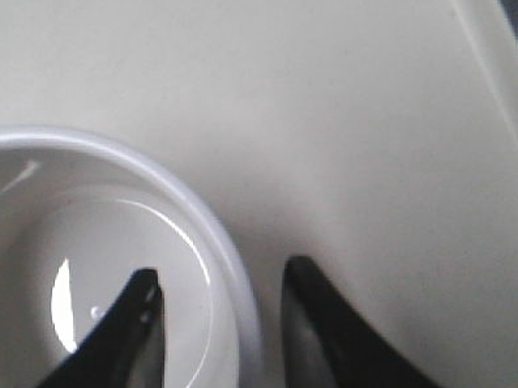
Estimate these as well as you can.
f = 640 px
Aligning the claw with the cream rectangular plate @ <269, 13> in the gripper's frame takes 1.5 centimeters right and 3.1 centimeters up.
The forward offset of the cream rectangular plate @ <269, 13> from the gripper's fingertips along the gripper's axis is 13.5 centimeters.
